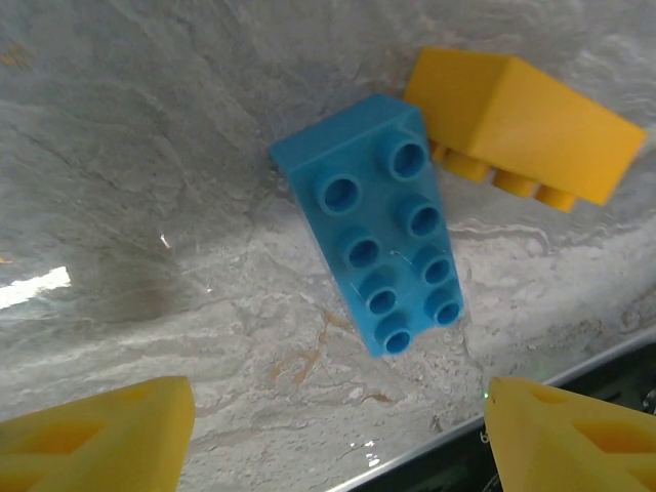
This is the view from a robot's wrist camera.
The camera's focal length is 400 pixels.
1. Camera's view: is rightward or leftward the way to push the light blue lego at x=379, y=236 so it ends up touching the yellow lego at x=523, y=123?
rightward
2. If the picture were mirrored vertically, on which side of the light blue lego at x=379, y=236 would the yellow lego at x=523, y=123 show up, left or right?
right
